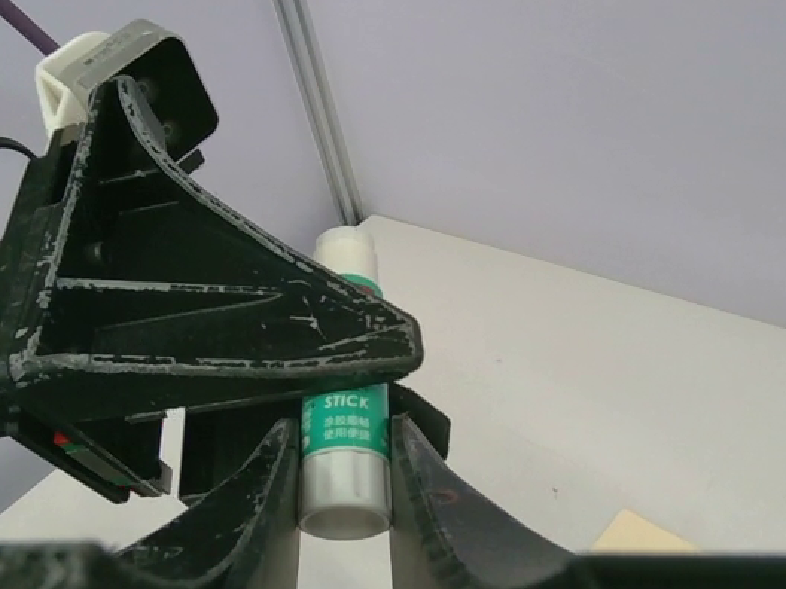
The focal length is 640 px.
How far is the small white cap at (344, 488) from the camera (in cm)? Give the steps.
True size ≈ 1.9 cm
Edges: (344, 449), (344, 539)
Apparent size = 539 − 449 = 90 px
Depth = focal length × true size ÷ apparent size = 640 × 1.9 ÷ 90 = 13.5 cm
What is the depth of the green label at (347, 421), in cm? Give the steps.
True size ≈ 1.8 cm
Edges: (302, 421), (387, 421)
Apparent size = 387 − 302 = 85 px
Depth = focal length × true size ÷ apparent size = 640 × 1.8 ÷ 85 = 13.6 cm
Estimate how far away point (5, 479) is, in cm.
78.3
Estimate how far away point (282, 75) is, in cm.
85.2
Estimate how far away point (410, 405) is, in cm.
17.8
